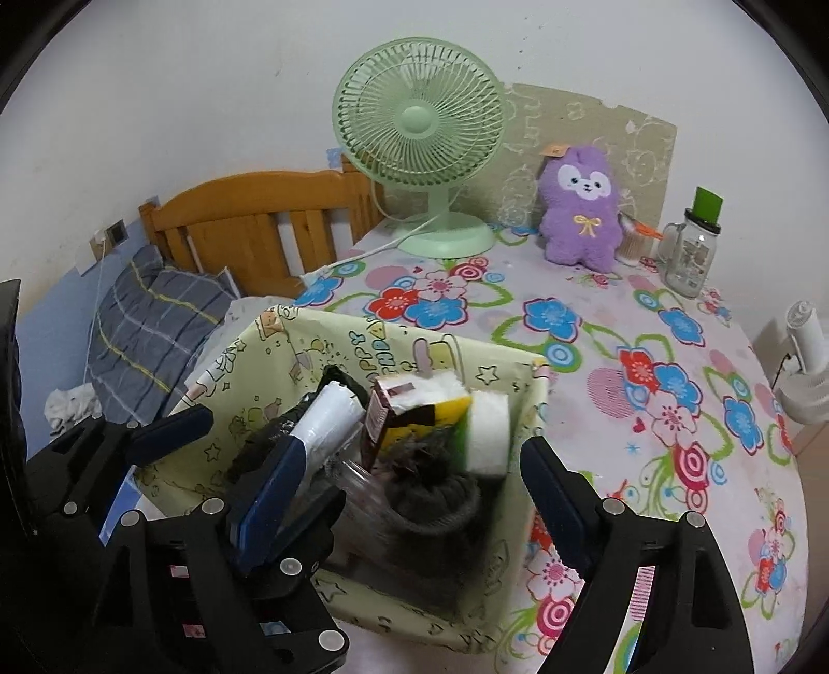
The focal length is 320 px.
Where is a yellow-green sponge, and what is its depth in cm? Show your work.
Location: (482, 425)
Opposite edges: (457, 433), (510, 433)
Size in the image = 510 - 457 = 53 px
Physical size ≈ 2.8 cm
Distance = focal length · physical size / size in the image = 320 · 2.8 / 53 = 16.9 cm
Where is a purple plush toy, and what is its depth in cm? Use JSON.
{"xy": [583, 208], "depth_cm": 39.9}
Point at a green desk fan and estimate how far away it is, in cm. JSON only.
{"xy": [420, 135], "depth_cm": 31.1}
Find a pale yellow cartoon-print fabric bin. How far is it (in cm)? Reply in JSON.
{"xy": [244, 363], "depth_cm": 20.0}
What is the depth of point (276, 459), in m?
0.092
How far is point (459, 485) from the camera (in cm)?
14.0
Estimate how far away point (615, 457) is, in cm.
21.9
